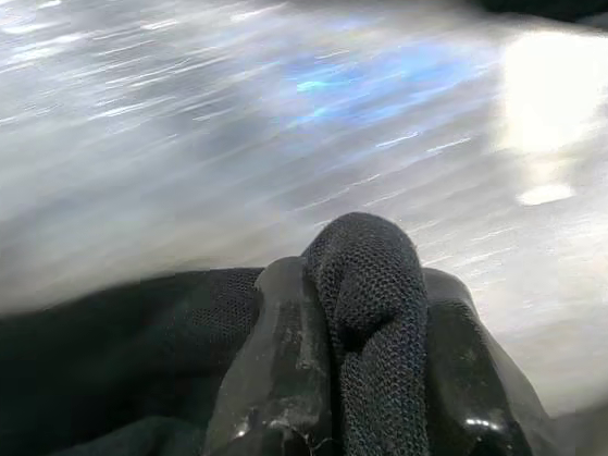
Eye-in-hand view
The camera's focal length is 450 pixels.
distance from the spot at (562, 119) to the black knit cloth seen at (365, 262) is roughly 12 cm
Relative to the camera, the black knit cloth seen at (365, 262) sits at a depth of 7 cm.
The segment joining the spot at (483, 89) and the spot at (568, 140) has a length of 4 cm.
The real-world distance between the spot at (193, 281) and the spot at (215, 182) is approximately 3 cm.
